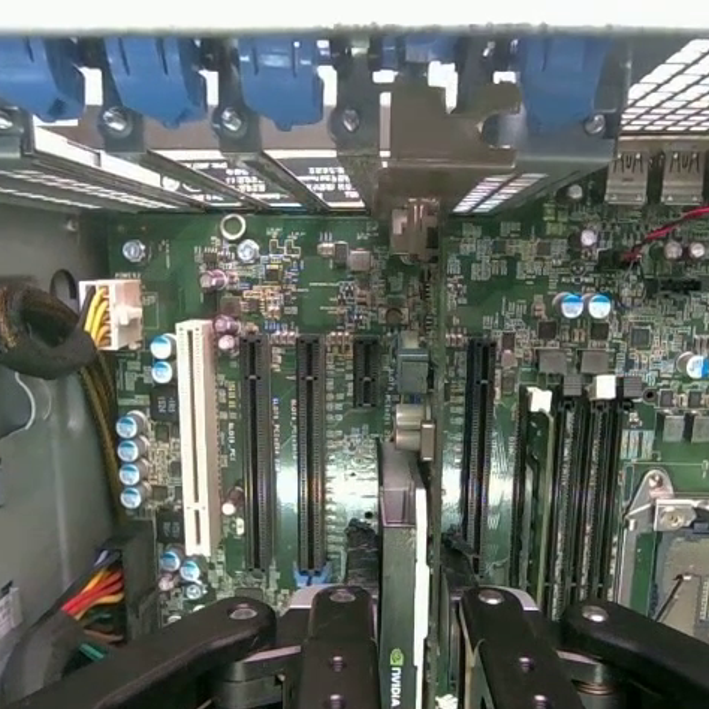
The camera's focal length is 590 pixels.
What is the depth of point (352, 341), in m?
0.216
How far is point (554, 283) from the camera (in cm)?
21.0
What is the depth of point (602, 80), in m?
0.097
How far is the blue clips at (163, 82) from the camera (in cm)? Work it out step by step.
True span ≈ 1.3 cm
Opposite edges: (114, 82), (204, 82)
Span in the image = 204 - 114 = 90 px
Depth = focal length × true span / span in the image = 590 × 1.3 / 90 = 8.5 cm
